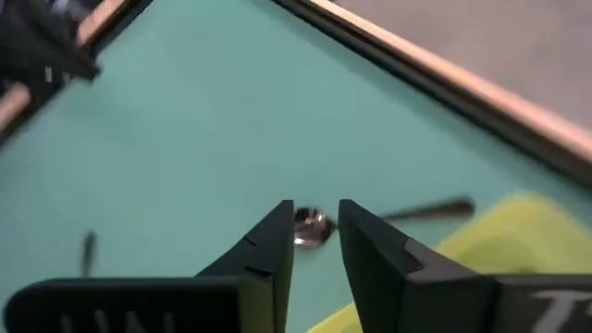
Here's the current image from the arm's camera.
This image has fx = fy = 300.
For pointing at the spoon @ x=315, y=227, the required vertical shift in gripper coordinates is down.
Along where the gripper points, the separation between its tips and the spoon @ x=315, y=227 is 15 centimetres.
